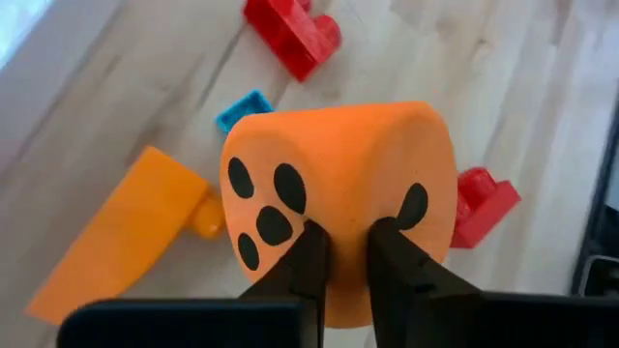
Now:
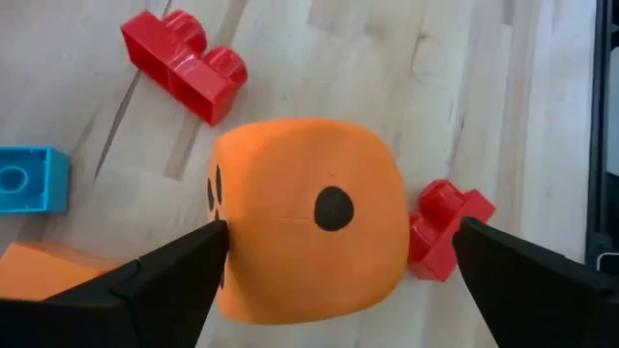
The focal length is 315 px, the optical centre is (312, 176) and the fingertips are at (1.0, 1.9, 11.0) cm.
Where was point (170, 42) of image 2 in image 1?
[292, 1]
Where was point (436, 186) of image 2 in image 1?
[475, 171]
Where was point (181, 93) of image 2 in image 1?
[283, 48]
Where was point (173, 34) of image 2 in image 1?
out of view
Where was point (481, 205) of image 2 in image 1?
[509, 195]
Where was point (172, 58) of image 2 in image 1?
[291, 17]
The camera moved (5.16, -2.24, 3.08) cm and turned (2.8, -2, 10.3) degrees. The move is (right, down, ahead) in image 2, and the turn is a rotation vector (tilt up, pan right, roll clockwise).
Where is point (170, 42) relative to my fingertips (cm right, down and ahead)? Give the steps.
In image 1: (292, 1)
Lens distortion: small
Without the rotation = (292, 1) rotated by (-2.8, 2, -10.3) degrees = (275, 26)
Disparity in x = 275 − 170 = 105 px
Pixels from centre = 275 − 312 = -37 px
Depth = (focal length × move right − pixels from centre × move ahead) ÷ disparity = (315 × 5.16 − (-37) × 3.08) ÷ 105 = (1625.4 − (-113.96)) ÷ 105 = 1739.36 ÷ 105 = 16.6 cm
Right of the camera ≈ -7.6 cm
Down from the camera ≈ -7.2 cm
From the fingertips = (right, down, depth) − fingertips = (-7.6, -7.2, 16.6) − (1.0, 1.9, 11.0) = (-8.6, -9.1, 5.6) cm
Between the fingers? no
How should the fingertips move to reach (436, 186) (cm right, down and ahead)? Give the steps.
In image 1: (475, 171)
Lens distortion: small
Without the rotation = (475, 171) rotated by (-2.8, 2, -10.3) degrees = (487, 156)
Disparity in x = 487 − 436 = 51 px
Pixels from centre = 487 − 312 = 175 px
Depth = (focal length × move right − pixels from centre × move ahead) ÷ disparity = (315 × 5.16 − 175 × 3.08) ÷ 51 = (1625.4 − 539) ÷ 51 = 1086.4 ÷ 51 = 21.3 cm
Right of the camera = (x − centre x) × depth ÷ focal length = (436 − 312) × 21.3 ÷ 315 = 8.4 cm
Down from the camera = (y − centre y) × depth ÷ focal length = (186 − 176) × 21.3 ÷ 315 = 0.7 cm
From the fingertips = (right, down, depth) − fingertips = (8.4, 0.7, 21.3) − (1.0, 1.9, 11.0) = (7.4, -1.2, 10.3) cm
Between the fingers? no
